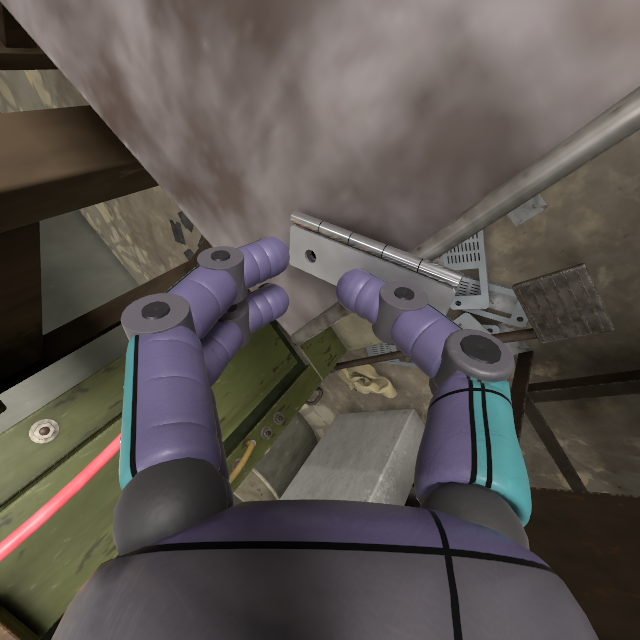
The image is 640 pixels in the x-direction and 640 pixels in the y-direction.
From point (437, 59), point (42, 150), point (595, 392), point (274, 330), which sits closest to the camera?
point (437, 59)

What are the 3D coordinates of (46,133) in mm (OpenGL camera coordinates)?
(-203, 139, -242)

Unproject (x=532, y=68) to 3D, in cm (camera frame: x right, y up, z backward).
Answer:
(4.0, 4.8, -6.2)

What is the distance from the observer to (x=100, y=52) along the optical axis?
11.8 cm

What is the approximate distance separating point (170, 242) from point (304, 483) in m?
1.04

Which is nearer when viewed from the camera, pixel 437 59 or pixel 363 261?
pixel 437 59

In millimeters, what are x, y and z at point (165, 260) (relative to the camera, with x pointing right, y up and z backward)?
(-668, 257, -1408)

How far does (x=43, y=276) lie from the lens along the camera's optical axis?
1432 mm

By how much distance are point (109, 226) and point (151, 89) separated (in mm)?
1712

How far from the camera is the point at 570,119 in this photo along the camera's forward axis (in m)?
0.06

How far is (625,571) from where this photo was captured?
326 mm

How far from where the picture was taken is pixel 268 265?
0.08 meters

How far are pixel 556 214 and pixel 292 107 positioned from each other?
67.4 cm

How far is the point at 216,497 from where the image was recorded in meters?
0.04

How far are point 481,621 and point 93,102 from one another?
19.0 cm

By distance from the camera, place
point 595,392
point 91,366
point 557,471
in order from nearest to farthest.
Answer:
point 595,392 < point 557,471 < point 91,366

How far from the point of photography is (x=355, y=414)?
123.6cm

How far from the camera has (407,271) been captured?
92 mm

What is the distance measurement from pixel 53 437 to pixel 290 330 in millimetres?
558

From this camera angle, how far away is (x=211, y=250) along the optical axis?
7.8 centimetres

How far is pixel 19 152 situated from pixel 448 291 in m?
0.30

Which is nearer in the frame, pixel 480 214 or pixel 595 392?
pixel 480 214

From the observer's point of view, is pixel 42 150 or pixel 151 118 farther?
pixel 42 150
